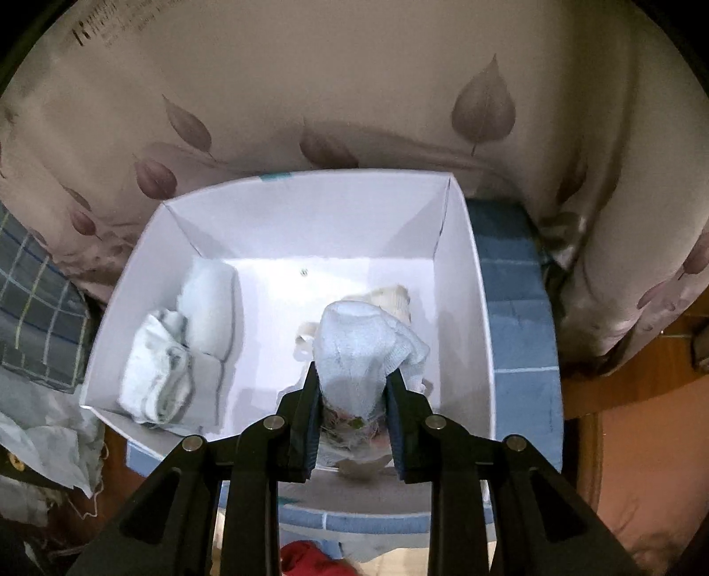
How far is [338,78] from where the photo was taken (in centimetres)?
16.4

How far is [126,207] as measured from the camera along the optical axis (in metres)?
0.318

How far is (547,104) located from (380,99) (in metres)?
0.141

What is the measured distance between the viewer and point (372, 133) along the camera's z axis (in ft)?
0.693

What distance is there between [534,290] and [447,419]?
9.90 inches

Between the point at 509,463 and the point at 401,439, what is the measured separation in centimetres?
3.3

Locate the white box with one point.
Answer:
[465,284]

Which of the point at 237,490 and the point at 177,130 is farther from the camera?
the point at 177,130

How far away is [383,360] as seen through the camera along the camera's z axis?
0.100 metres

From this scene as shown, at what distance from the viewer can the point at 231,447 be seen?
2.74 inches

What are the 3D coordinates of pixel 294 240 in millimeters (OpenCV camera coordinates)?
(-63, -68, 284)

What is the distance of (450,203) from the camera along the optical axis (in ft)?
0.676

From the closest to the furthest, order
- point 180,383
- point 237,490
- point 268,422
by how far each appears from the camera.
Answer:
point 237,490, point 268,422, point 180,383

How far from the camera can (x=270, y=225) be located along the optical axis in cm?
26.8

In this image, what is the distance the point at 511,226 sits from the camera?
12.07 inches

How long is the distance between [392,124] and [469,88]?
74mm

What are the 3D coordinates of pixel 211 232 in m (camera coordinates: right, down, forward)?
(-0.164, -0.083, 0.280)

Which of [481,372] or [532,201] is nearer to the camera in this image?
[481,372]
